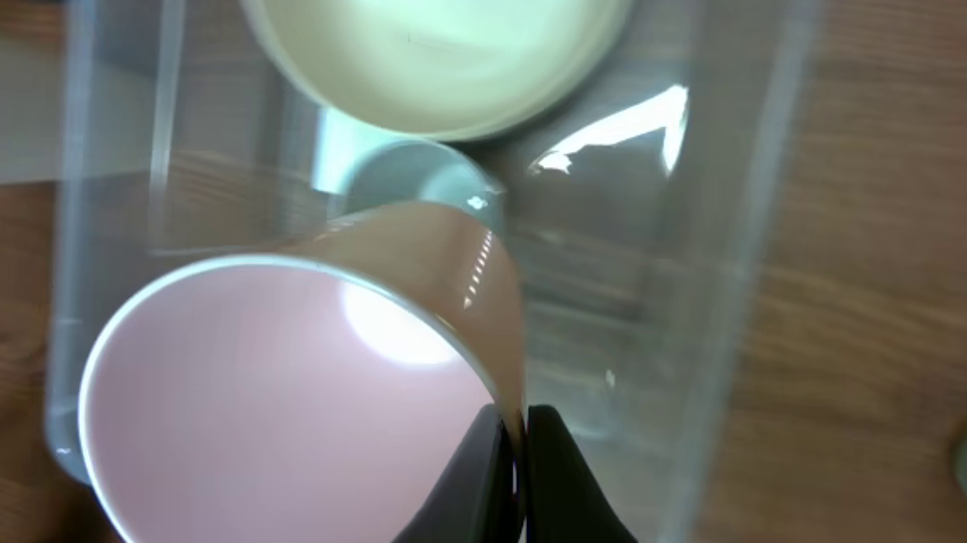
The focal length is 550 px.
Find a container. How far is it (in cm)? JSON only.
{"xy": [639, 171], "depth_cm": 31.7}
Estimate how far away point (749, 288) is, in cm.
31.4
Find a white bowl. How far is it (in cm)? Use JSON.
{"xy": [436, 29], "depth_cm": 29.2}
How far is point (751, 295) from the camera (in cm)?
31.4
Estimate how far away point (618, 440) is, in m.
0.338
